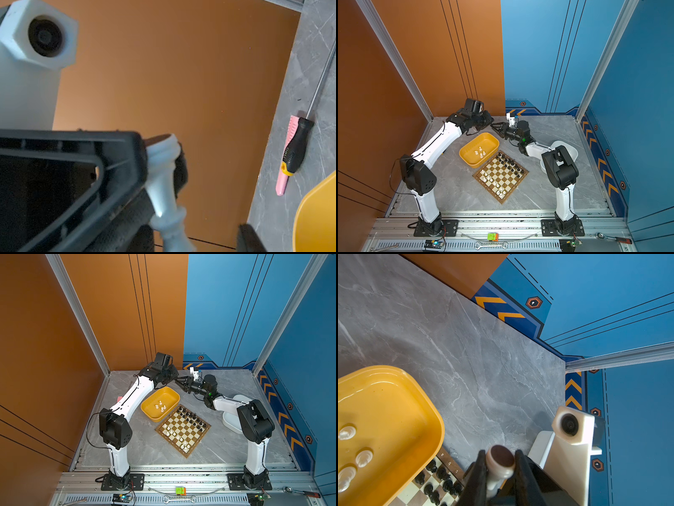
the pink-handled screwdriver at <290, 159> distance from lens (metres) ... 0.44
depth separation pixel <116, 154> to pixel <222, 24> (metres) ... 0.53
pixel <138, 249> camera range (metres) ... 0.09
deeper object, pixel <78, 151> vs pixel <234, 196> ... pixel <234, 196>
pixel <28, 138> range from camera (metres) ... 0.10
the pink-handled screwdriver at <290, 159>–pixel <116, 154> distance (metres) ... 0.42
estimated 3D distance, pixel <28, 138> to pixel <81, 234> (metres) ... 0.04
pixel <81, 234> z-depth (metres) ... 0.09
